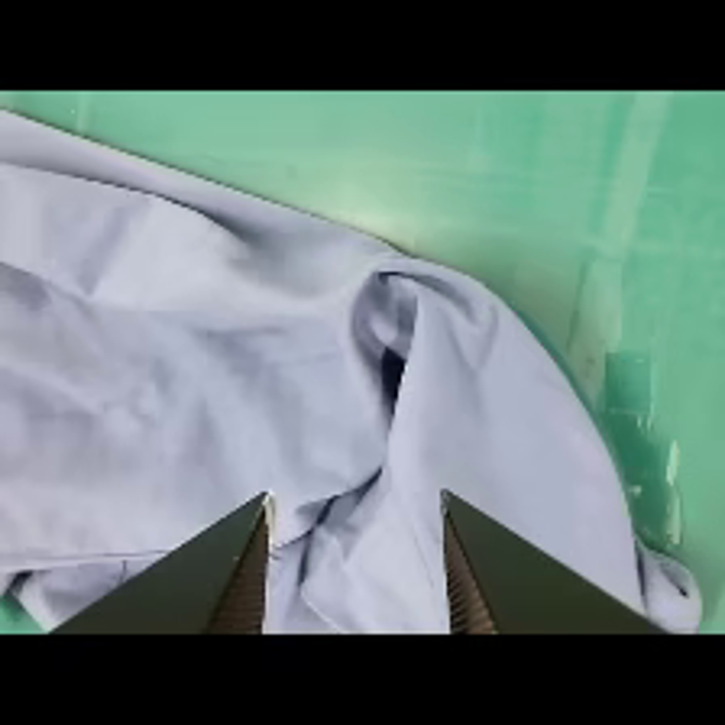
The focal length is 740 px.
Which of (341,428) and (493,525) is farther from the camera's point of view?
(341,428)

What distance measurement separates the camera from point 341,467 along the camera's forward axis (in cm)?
38.2

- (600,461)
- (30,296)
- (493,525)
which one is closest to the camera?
(493,525)

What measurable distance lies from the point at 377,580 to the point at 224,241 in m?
0.197

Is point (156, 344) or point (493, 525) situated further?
point (156, 344)

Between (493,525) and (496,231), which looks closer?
(493,525)

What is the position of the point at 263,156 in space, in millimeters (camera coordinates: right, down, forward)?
(-28, -135, 406)

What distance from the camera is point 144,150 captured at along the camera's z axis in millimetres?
432

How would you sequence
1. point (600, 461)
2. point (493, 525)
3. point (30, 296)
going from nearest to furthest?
1. point (493, 525)
2. point (600, 461)
3. point (30, 296)

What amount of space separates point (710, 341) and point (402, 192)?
0.531 ft

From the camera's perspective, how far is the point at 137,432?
0.440 meters

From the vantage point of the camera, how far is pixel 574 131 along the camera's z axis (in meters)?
0.352

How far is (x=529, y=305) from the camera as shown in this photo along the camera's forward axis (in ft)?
1.185

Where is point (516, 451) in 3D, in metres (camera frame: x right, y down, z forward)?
(0.092, 0.022, 0.340)

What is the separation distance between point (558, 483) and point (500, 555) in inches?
8.55

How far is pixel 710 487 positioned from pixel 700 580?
43 millimetres

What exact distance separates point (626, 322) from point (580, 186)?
6.8 cm

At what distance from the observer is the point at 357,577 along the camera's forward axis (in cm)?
38.0

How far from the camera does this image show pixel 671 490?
343 millimetres

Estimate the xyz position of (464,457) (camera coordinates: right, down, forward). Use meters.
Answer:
(0.069, 0.025, 0.341)

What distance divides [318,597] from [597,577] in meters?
0.141

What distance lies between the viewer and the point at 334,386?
1.253 ft

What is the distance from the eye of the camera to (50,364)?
45.8 cm
